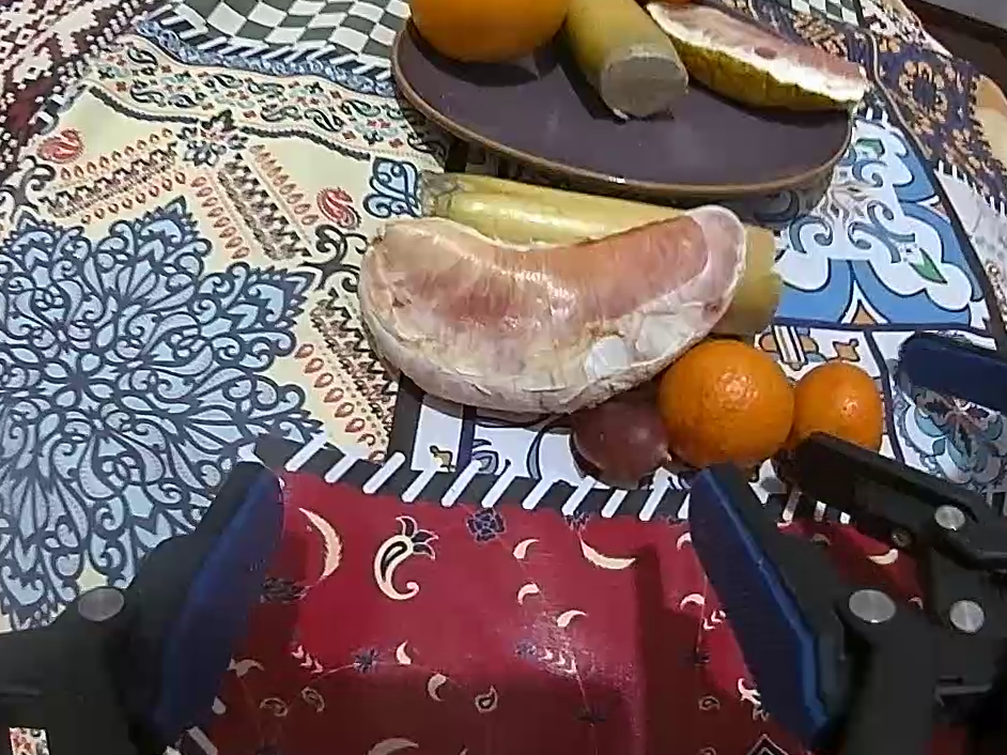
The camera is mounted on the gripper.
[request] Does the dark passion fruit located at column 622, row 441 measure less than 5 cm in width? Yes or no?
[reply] Yes.
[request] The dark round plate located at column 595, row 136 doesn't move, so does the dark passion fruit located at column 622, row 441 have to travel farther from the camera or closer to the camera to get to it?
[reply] farther
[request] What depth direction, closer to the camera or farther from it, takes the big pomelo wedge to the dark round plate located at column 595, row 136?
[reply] farther
